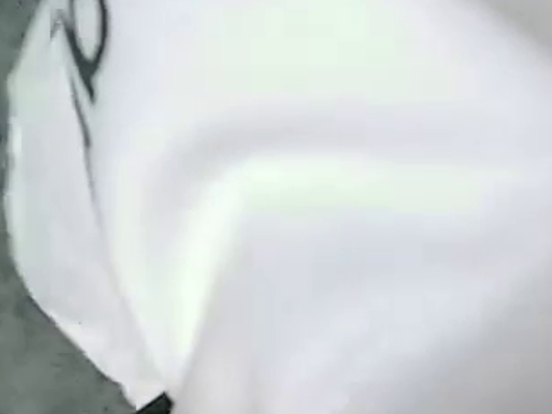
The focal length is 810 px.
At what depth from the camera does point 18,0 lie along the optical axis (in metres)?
0.214

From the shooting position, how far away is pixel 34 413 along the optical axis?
23.2cm

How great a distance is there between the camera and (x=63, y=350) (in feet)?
0.750

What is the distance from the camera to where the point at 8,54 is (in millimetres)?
216

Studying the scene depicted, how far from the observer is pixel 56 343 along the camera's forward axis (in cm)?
22.8

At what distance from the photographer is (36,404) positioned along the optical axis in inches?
9.12

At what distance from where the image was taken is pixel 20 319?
0.228 meters

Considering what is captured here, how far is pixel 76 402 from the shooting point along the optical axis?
0.758 ft

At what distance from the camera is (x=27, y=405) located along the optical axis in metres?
0.232
